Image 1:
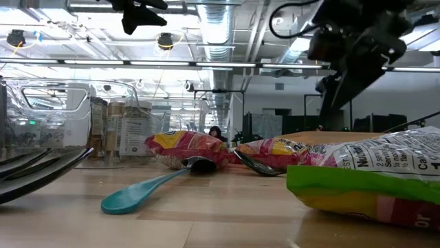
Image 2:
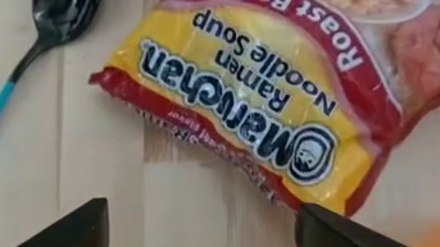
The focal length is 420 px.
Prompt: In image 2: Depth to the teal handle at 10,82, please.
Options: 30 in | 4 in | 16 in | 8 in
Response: 8 in

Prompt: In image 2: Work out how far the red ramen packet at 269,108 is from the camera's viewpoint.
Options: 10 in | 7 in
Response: 7 in

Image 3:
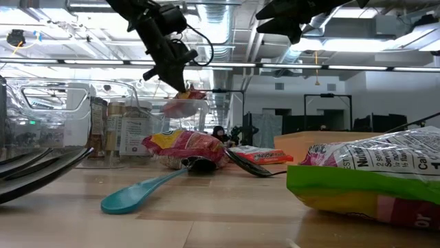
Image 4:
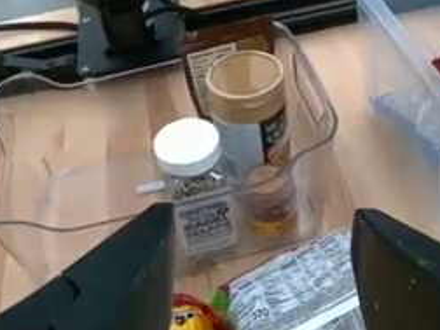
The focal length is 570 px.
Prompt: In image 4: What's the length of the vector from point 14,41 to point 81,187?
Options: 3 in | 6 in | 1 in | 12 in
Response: 12 in

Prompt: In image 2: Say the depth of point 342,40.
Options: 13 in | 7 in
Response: 7 in

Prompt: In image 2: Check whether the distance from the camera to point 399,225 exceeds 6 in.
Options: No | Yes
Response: Yes

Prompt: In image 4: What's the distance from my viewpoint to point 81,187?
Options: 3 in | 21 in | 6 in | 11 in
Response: 21 in

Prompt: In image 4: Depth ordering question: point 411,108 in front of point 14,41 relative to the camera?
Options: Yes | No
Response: Yes

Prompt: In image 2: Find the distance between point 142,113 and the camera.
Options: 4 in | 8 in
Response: 8 in

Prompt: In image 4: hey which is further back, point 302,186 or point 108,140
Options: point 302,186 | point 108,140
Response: point 108,140

